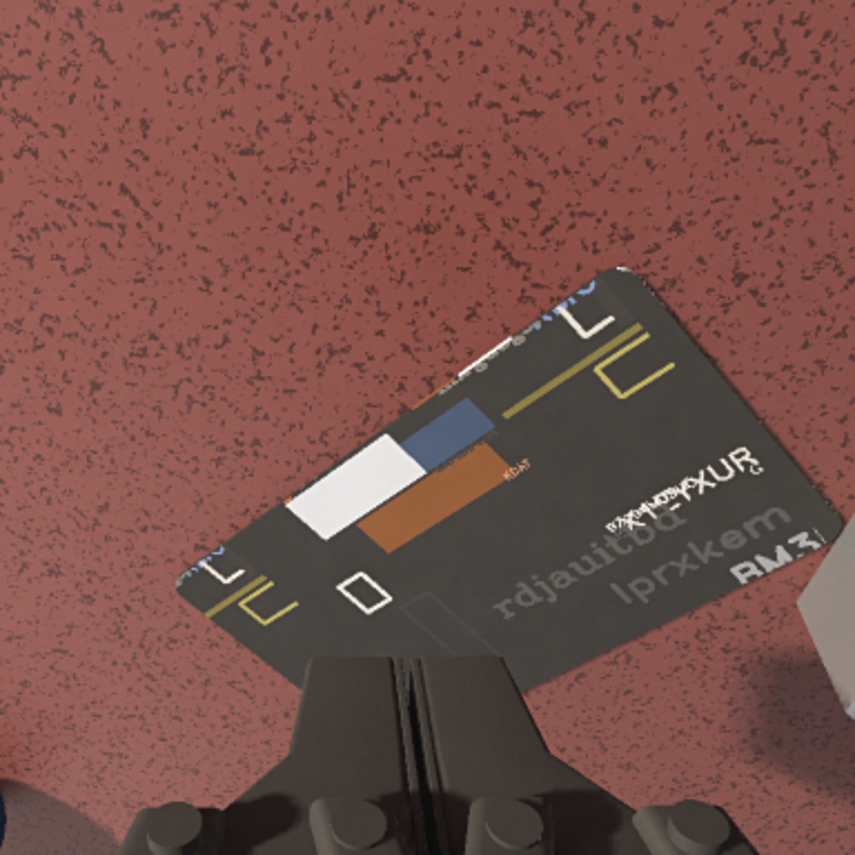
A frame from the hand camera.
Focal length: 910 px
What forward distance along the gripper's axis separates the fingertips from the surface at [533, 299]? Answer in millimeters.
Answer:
33 millimeters
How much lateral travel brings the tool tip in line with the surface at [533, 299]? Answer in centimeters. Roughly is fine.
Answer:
right by 2 centimeters
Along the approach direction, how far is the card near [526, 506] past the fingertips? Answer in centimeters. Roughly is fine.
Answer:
4 centimeters
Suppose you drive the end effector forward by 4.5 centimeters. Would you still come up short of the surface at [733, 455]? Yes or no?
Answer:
no
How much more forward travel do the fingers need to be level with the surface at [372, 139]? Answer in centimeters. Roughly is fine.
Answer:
3 centimeters
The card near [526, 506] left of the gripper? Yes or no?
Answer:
no
